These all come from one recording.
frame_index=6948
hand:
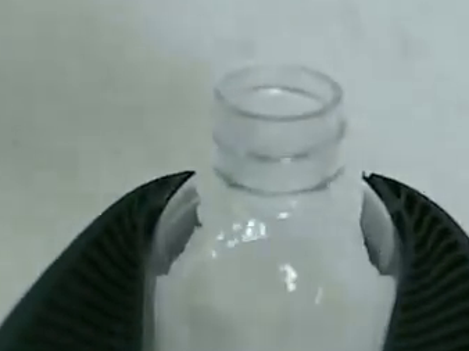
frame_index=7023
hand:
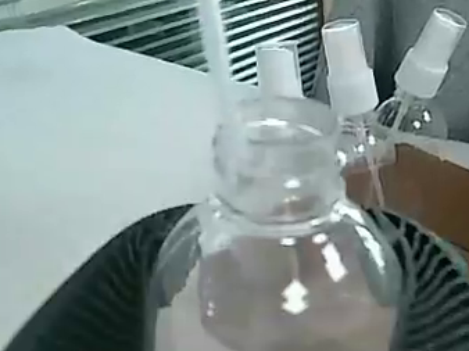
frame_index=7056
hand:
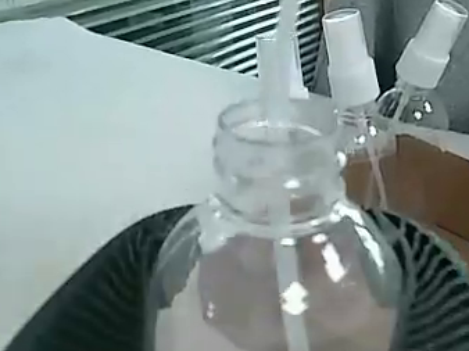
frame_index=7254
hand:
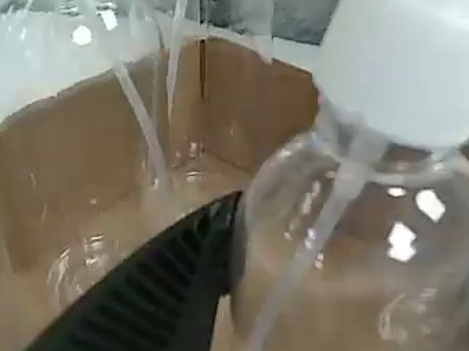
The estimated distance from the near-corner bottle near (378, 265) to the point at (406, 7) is four centimetres.
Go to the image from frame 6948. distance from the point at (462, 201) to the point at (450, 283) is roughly nine centimetres
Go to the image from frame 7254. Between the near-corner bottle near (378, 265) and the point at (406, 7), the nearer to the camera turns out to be the point at (406, 7).
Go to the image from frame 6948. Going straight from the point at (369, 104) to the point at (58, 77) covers nine centimetres.
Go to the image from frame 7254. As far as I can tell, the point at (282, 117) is twenty-five centimetres from the camera.
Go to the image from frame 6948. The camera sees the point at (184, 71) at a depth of eighteen centimetres.
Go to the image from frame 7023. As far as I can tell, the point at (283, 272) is ten centimetres from the camera.
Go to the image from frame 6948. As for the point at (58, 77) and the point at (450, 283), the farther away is the point at (58, 77).
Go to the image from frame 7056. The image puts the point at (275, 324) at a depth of ten centimetres.
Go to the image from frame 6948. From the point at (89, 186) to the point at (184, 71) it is five centimetres.
